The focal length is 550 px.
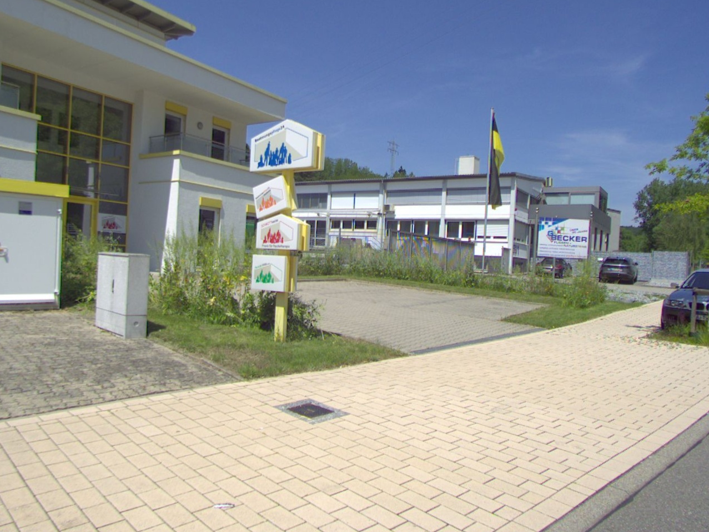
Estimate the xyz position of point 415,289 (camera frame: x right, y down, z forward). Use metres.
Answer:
(2.08, 0.77, 19.55)

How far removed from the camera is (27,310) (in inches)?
345

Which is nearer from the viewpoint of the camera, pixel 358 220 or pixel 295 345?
pixel 295 345

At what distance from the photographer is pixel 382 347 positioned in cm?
815

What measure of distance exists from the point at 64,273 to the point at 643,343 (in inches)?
428

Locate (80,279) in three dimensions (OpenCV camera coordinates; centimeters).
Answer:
(-535, 24, 1033)

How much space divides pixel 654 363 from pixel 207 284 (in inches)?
274

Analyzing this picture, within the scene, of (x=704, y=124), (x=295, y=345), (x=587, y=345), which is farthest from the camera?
(x=704, y=124)

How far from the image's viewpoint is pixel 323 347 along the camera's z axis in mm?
7620

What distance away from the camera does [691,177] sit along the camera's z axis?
1125cm

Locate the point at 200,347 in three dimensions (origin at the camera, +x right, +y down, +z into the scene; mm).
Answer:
(-2020, 1022, 7043)

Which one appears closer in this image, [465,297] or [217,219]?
[465,297]

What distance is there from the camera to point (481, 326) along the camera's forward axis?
37.1ft

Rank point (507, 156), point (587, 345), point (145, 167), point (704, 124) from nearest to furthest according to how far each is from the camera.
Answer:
point (587, 345) < point (704, 124) < point (145, 167) < point (507, 156)

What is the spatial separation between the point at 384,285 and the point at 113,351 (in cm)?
1407

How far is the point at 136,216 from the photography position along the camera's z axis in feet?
64.1

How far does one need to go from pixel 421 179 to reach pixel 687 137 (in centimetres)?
3158

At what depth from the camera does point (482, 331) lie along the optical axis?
1078cm

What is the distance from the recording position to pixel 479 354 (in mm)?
8334

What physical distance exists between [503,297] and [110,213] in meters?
13.9

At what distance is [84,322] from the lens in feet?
26.7

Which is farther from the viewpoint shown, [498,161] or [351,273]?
[498,161]

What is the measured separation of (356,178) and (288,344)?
1498 inches
